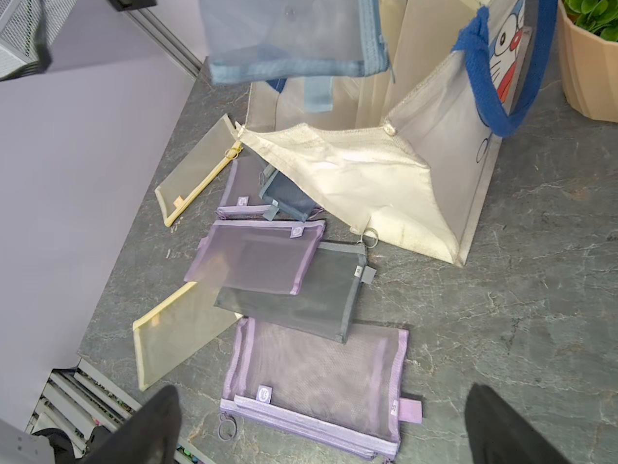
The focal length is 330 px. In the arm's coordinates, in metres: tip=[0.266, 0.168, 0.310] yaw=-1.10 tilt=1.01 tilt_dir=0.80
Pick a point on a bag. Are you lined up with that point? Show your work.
Bag: at (399, 177)
Going straight down, the gripper lands at: (460, 400)
Gap right in the picture ≈ -0.002 m
Gap up in the picture ≈ 0.156 m
Picture right, in the arm's axes = (cos(yaw), sin(yaw)) = (cos(-1.10), sin(-1.10)) = (0.454, -0.891)
Picture up, in the arm's axes = (-sin(yaw), cos(yaw)) = (0.891, 0.454)
Move = gap right × picture right + gap up × picture up = -0.002 × (0.454, -0.891) + 0.156 × (0.891, 0.454) = (0.138, 0.073) m
Goal = tip + move = (0.266, 0.168) + (0.138, 0.073) = (0.404, 0.241) m
Distance to move = √(0.138² + 0.073²) = 0.156 m
Lined up (within 0.02 m)? 0.156 ≥ 0.02, so no
